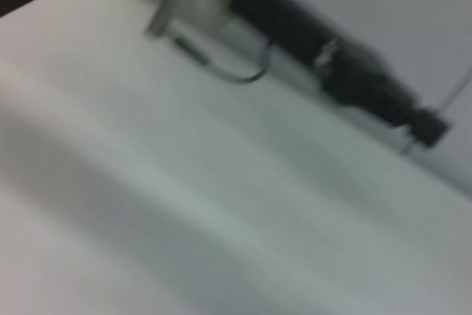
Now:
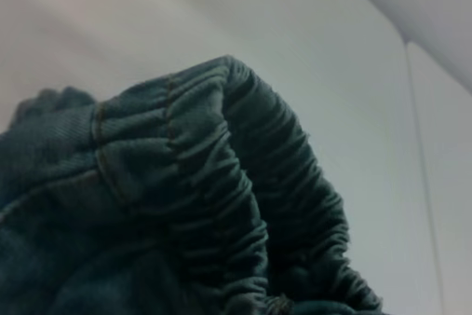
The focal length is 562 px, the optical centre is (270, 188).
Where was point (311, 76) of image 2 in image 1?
[461, 302]
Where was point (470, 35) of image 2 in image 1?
out of view
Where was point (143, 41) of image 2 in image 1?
[303, 296]
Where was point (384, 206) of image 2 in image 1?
out of view
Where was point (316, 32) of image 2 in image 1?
[460, 253]
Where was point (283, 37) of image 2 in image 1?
[429, 266]
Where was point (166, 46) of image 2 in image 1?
[322, 297]
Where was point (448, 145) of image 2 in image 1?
out of view
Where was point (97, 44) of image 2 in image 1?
[266, 307]
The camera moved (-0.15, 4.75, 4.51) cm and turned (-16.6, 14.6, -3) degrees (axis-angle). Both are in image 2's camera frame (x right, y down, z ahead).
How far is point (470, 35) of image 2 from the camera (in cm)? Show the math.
Match in image 1: out of view, so can't triangulate
Estimated depth ~ 67.4 cm
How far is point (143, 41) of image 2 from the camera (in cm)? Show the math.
Match in image 1: (303, 296)
Lens distortion: small
Without the rotation = (303, 296) rotated by (16.6, -14.6, 3) degrees = (156, 129)
Shift in y = 129 - 41 = 88 px
Pixels from centre = 129 - 188 = -59 px
Depth = (focal length * move down - pixels from centre * move ahead) / shift = (562 * 4.75 - (-59) * 4.51) / 88 = (2669.5 - (-266.09)) / 88 = 2935.59 / 88 = 33.4 cm
